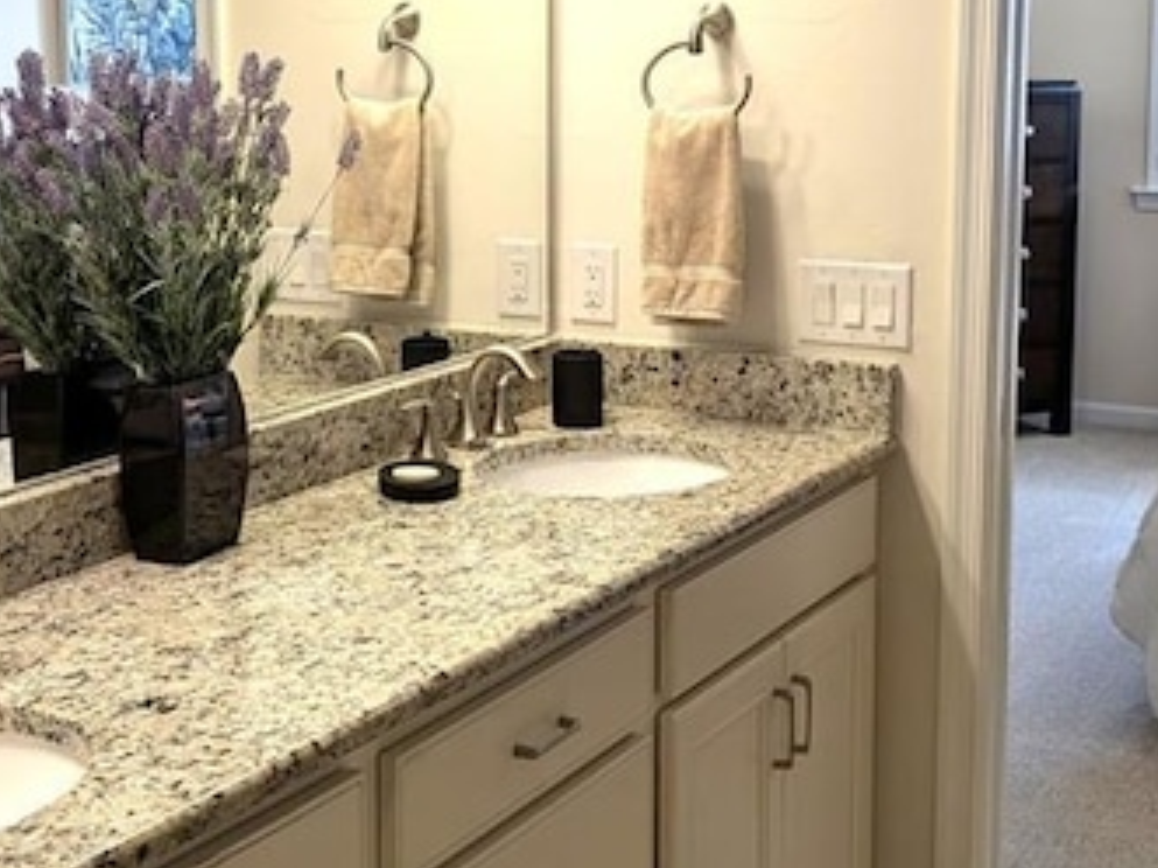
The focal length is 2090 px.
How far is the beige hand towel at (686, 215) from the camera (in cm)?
299.6
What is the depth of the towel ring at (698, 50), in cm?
302.7
